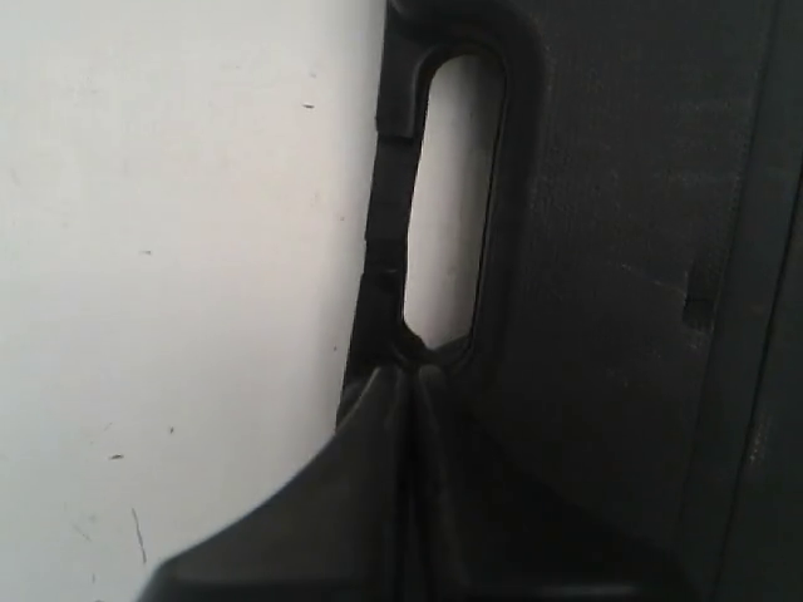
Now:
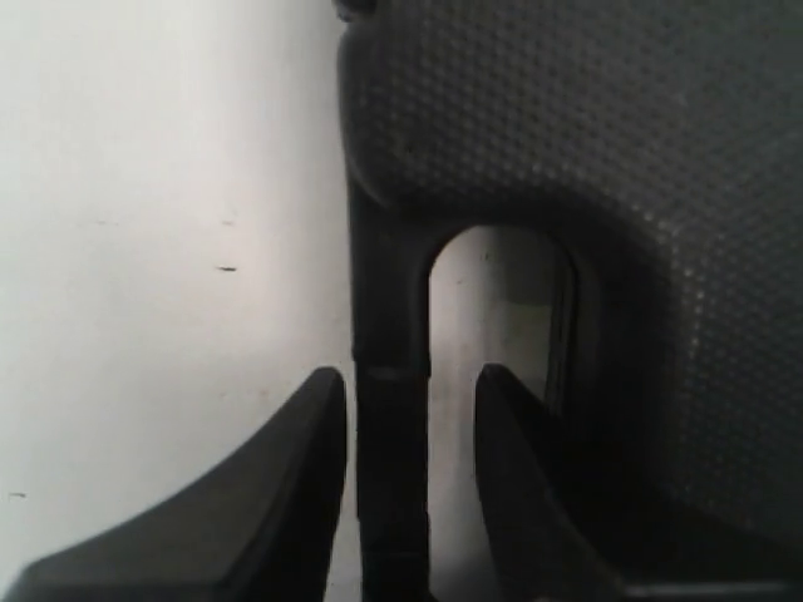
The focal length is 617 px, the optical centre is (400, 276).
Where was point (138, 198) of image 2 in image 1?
[265, 56]
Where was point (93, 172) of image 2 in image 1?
[242, 37]
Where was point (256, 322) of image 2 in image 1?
[321, 144]
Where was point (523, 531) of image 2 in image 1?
on the gripper
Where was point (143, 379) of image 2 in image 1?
[247, 174]
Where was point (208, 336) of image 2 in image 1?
[291, 150]
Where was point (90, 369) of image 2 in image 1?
[217, 164]
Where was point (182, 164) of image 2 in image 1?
[294, 37]
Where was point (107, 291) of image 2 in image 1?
[236, 113]
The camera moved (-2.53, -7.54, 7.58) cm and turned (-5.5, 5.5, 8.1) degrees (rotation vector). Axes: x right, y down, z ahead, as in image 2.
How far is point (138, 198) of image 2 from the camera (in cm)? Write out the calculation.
Match in image 1: (265, 56)
Lens distortion: small
Corrected for the turn = (265, 56) rotated by (5.5, -5.5, -8.1) degrees = (158, 7)
Parallax in y = 7 − 198 = -191 px
Pixels from centre = 7 − 276 = -269 px
Depth = (focal length × move down − pixels from centre × move ahead) ÷ parallax = (617 × (-7.54) − (-269) × 7.58) ÷ (-191) = (-4652.18 − (-2039.02)) ÷ (-191) = -2613.16 ÷ (-191) = 13.7 cm
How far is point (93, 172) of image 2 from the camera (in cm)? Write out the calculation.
Match in image 1: (242, 37)
Lens distortion: small
Corrected for the turn = (242, 37) rotated by (5.5, -5.5, -8.1) degrees = (129, -12)
Parallax in y = -12 − 172 = -184 px
Pixels from centre = -12 − 276 = -288 px
Depth = (focal length × move down − pixels from centre × move ahead) ÷ parallax = (617 × (-7.54) − (-288) × 7.58) ÷ (-184) = (-4652.18 − (-2183.04)) ÷ (-184) = -2469.14 ÷ (-184) = 13.4 cm
